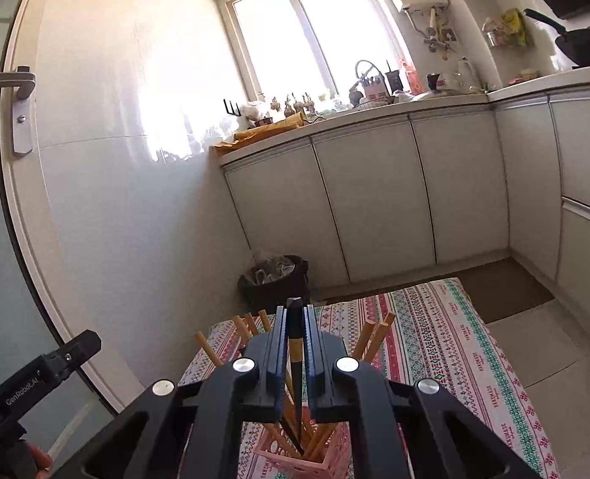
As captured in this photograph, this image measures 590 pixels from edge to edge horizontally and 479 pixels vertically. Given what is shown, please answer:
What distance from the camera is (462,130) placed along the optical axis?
80.1 centimetres

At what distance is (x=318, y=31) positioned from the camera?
1.313 meters

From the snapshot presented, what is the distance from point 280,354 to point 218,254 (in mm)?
866

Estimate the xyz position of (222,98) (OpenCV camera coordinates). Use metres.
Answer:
(-0.379, -0.742, 1.182)

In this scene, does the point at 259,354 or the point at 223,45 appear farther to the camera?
the point at 223,45

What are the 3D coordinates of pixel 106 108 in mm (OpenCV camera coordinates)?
(-499, -355, 492)

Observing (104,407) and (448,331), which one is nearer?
(104,407)

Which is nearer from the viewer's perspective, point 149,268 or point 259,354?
point 259,354

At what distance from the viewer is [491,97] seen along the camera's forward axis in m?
0.684

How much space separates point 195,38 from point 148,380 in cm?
147.8

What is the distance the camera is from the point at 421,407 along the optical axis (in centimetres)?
5.5

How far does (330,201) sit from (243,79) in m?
1.162

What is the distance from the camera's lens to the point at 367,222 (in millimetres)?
1007

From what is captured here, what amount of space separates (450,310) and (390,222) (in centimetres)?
61.4

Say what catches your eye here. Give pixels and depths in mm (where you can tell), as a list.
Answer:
- wooden chopsticks (371, 341): 190 mm
- handle (18, 107)
- holder (309, 466): 161 mm
- dark chopstick (295, 377)

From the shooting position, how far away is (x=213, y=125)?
1053mm

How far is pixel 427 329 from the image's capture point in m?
0.400

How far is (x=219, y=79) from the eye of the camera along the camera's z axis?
118.9 centimetres
